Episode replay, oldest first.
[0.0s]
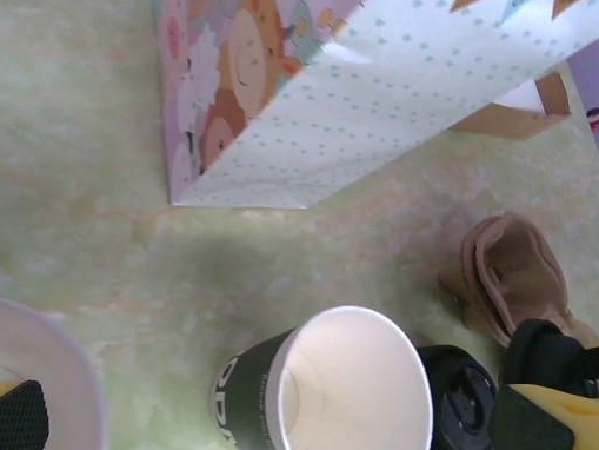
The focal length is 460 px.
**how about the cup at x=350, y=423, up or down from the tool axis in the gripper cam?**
Down from the camera's view.

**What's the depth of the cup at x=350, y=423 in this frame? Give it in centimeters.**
I'd estimate 26.4 cm.

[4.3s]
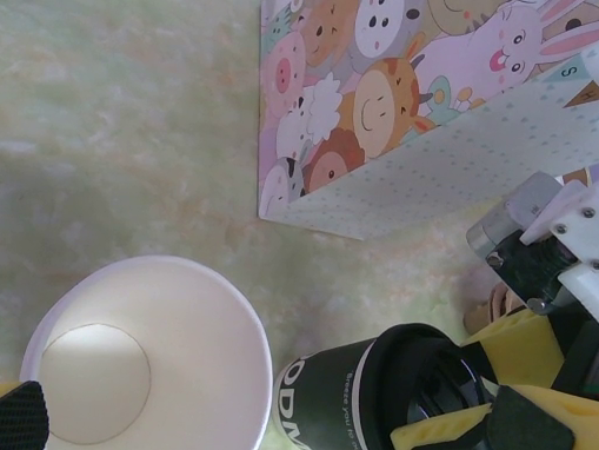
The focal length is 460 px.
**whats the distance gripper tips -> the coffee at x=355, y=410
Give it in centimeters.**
I estimate 16.5 cm.

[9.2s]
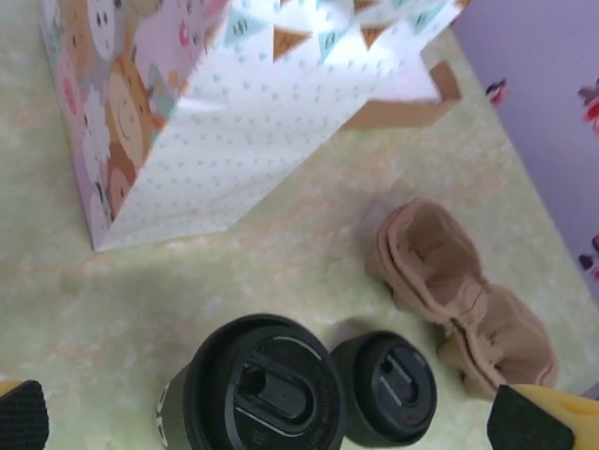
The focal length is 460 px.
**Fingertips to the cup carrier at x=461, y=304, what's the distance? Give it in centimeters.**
Distance is 36.6 cm.

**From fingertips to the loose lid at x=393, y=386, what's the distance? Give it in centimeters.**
About 29.3 cm straight-line.

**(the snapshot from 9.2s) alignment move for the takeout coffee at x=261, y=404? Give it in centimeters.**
Slide 0.2 cm left and 10.1 cm down.

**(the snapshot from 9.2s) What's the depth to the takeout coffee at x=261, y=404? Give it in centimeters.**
Looks like 21.4 cm.

